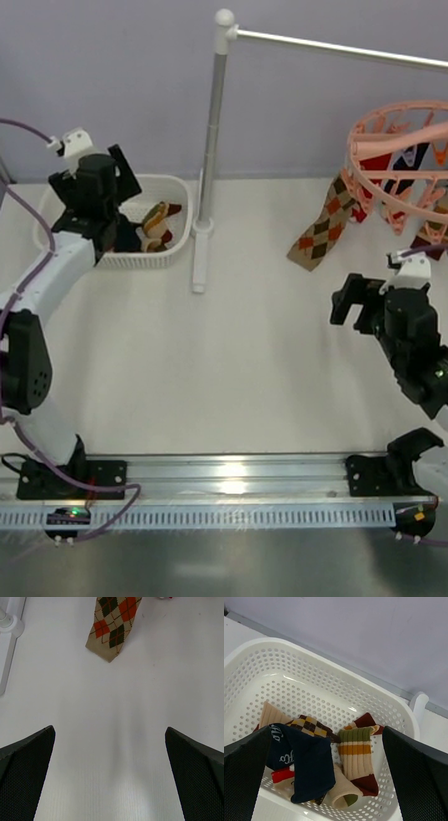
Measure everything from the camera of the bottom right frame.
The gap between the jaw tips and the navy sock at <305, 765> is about five inches.
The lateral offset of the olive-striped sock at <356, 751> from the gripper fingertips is two inches to the right.
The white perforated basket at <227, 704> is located ten inches from the end effector's fingertips.
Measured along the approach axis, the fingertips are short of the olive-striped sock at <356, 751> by three inches.
